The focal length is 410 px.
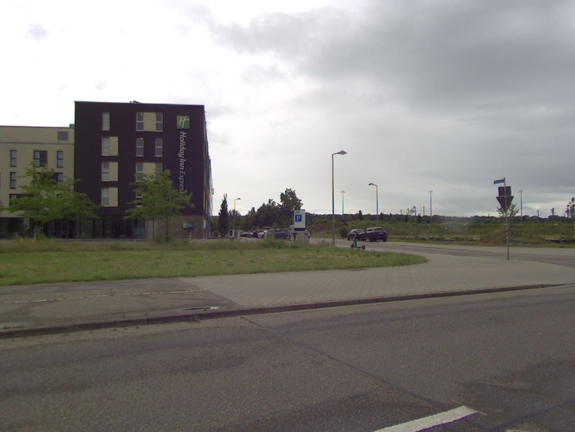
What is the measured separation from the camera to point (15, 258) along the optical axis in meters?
15.6

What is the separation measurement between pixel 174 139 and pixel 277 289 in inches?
1805

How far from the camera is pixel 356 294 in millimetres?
8015

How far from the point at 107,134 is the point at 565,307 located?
1999 inches

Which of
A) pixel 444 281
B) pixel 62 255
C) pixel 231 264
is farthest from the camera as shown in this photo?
pixel 62 255

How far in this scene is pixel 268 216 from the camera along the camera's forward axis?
61.6 m

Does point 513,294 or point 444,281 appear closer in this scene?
point 513,294

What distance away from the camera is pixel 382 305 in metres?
7.21

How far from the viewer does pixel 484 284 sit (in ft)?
33.0

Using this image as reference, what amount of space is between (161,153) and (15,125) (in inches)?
1060

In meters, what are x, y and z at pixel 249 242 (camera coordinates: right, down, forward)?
(-2.69, 1.78, 28.76)

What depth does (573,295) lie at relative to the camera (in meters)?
8.82

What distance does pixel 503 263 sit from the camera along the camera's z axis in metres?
14.8

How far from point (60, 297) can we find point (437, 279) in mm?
8099

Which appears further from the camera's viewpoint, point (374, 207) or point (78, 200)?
point (374, 207)

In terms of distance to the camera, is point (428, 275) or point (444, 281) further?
point (428, 275)

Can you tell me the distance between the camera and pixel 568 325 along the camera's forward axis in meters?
6.15

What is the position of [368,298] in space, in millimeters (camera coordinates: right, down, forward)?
(1507, 1496, 7924)

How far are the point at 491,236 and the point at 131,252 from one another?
1327 inches

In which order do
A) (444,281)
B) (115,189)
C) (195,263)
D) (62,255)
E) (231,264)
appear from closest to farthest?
(444,281) → (231,264) → (195,263) → (62,255) → (115,189)

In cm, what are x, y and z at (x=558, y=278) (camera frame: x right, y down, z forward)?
(685, 153, 1102)

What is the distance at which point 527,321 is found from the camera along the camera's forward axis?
20.7ft

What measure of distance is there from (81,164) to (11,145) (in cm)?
1646
